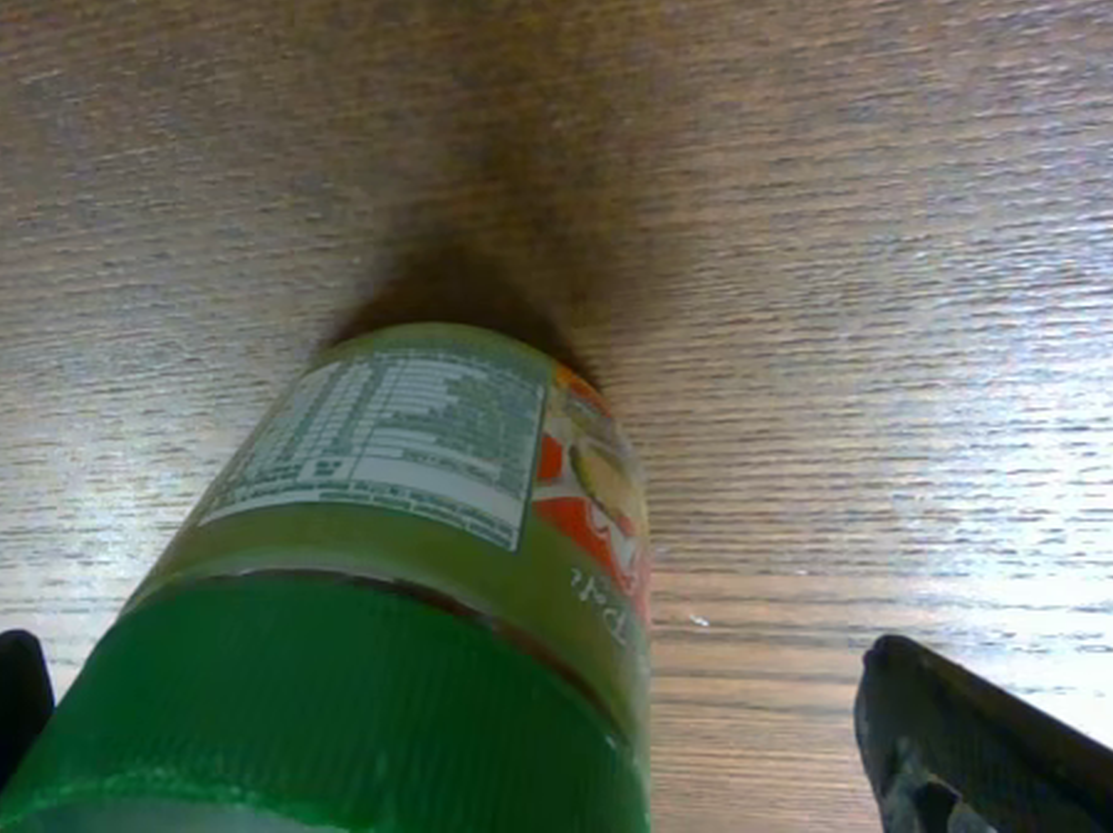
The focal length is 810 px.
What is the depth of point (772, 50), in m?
0.100
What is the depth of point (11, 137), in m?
0.128
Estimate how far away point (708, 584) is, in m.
0.145
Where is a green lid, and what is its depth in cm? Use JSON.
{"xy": [300, 698], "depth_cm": 6.3}
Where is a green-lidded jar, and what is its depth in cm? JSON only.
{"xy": [367, 671], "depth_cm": 6.6}
